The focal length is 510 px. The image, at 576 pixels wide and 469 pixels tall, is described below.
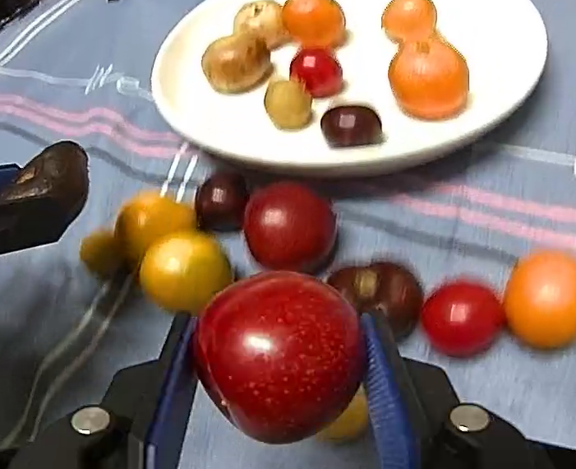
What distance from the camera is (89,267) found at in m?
0.249

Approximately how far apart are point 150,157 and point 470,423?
27.5cm

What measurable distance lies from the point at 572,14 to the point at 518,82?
0.132m

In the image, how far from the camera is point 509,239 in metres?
0.219

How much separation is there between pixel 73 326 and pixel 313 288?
182 mm

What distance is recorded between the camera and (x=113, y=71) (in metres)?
0.364

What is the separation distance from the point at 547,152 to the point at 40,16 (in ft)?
1.792

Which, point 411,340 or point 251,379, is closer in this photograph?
point 251,379

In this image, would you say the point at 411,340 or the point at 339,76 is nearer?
the point at 411,340

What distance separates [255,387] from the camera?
93mm

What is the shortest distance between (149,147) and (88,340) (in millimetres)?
136

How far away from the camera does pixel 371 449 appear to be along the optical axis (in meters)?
0.178

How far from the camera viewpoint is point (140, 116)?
1.117 ft

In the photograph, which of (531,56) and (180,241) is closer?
(180,241)

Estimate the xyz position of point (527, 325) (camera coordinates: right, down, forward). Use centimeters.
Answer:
(9.0, 3.6, 17.4)

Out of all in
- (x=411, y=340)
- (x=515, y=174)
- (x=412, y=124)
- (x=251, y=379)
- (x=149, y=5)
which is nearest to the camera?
(x=251, y=379)

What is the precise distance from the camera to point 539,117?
258mm

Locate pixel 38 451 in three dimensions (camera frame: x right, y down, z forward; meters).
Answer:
(-0.038, 0.034, 0.065)

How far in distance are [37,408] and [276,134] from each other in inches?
7.76

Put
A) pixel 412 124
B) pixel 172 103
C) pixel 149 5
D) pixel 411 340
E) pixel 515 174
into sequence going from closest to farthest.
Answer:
pixel 411 340
pixel 515 174
pixel 412 124
pixel 172 103
pixel 149 5

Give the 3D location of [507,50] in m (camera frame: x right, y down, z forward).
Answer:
(0.138, -0.113, 0.280)

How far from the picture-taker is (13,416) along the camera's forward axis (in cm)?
21.0

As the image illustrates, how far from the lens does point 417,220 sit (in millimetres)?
239
